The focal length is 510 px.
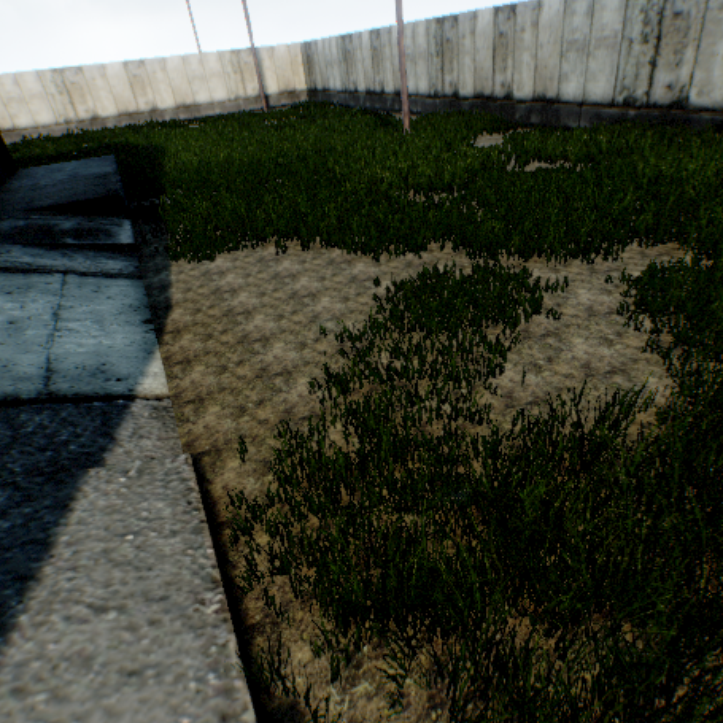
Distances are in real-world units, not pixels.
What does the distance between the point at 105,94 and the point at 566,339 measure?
126 ft

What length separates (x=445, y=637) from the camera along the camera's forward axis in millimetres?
2952

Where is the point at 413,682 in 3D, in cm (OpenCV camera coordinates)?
(30, 183, 275)

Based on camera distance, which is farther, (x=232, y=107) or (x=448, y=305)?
(x=232, y=107)

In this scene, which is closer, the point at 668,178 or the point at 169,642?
the point at 169,642

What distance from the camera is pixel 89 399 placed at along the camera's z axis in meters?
5.44

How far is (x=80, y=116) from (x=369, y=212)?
108 feet

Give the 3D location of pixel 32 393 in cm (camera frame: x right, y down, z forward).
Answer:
(-337, 34, 537)

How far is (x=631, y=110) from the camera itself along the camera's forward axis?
15.0 meters

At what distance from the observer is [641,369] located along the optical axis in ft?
16.8

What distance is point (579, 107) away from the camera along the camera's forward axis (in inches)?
659

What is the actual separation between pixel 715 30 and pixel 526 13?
7162mm

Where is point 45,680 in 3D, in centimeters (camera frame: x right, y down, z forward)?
(-167, 169, 265)

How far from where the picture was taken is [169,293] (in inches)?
338

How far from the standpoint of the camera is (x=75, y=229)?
36.9 feet

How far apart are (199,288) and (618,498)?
23.8 ft

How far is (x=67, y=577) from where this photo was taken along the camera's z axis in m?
3.25

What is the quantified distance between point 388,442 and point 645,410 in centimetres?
238

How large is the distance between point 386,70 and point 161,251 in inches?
865

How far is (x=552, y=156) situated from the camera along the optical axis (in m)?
13.4

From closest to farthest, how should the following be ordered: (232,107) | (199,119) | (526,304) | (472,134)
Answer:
1. (526,304)
2. (472,134)
3. (199,119)
4. (232,107)

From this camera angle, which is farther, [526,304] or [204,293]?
[204,293]

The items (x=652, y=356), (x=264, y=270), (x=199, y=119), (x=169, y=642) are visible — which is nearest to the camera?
(x=169, y=642)
